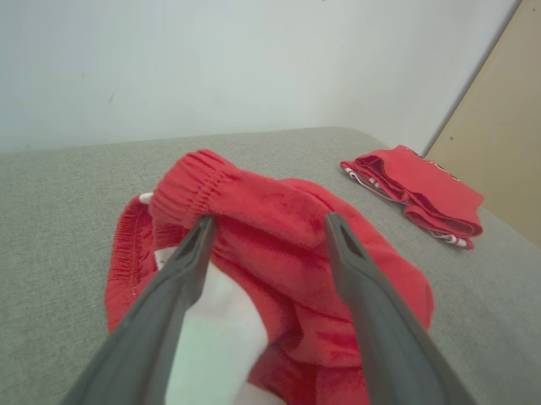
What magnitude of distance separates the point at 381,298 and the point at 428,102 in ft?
3.821

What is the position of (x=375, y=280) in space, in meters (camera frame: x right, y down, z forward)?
(0.029, 0.021, 0.074)

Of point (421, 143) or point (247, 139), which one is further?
point (421, 143)

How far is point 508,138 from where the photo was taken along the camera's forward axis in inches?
40.12

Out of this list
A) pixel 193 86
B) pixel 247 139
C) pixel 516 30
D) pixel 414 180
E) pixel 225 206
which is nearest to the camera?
pixel 225 206

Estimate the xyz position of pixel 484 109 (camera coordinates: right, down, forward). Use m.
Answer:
(0.837, -0.362, 1.061)

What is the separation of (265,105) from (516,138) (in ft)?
3.278

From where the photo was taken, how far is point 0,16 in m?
0.308

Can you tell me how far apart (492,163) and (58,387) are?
1386mm

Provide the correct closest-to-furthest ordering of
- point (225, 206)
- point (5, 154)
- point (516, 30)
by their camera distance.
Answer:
point (225, 206) → point (5, 154) → point (516, 30)

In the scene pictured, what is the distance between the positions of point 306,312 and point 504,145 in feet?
4.246

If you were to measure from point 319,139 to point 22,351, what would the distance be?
1.483 ft

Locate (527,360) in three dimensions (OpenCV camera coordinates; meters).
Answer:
(0.225, 0.138, 0.222)

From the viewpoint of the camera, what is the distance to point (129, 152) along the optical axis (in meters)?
0.315

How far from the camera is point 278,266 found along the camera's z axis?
118 millimetres

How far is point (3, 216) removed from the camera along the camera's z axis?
0.193 metres

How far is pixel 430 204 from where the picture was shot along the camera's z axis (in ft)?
1.030

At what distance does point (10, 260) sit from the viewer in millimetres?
167

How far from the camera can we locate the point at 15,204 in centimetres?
20.6

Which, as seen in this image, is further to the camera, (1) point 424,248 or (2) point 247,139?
(2) point 247,139

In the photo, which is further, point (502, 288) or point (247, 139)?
point (247, 139)

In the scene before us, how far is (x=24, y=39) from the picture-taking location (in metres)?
0.333

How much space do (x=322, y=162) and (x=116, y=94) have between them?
1.128ft
